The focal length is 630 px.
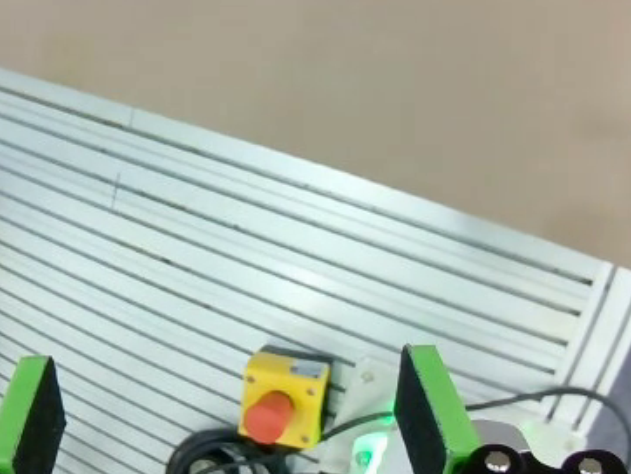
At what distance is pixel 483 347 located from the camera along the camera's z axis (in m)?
0.576

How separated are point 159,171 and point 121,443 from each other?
0.338 meters

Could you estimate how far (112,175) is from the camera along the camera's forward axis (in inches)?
25.01

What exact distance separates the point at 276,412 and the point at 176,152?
0.877ft

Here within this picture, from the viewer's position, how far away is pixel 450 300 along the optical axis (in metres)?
0.575

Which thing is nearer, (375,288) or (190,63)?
(190,63)

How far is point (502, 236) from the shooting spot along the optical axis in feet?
1.808

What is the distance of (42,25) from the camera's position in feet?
1.527

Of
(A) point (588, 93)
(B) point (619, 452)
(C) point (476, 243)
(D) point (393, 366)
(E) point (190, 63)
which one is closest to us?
(A) point (588, 93)

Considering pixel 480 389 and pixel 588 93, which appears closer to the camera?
pixel 588 93

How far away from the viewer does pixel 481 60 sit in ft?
1.295

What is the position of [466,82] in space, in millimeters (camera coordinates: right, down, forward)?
(101, -99, 401)

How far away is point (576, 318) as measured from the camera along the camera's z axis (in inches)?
21.64

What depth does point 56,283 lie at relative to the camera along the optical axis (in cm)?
68.5

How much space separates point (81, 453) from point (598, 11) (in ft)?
2.402

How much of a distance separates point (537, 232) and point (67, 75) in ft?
1.234

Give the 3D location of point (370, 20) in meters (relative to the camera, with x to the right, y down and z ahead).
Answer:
(0.039, -0.143, 0.406)

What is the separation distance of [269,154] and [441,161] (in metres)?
0.214

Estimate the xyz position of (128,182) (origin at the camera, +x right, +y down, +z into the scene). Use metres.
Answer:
(-0.192, -0.056, 0.632)

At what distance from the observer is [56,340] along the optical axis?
704 mm

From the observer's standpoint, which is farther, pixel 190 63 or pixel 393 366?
pixel 393 366

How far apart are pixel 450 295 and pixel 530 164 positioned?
0.198m

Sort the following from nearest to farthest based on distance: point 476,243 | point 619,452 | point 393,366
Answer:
point 476,243 < point 393,366 < point 619,452
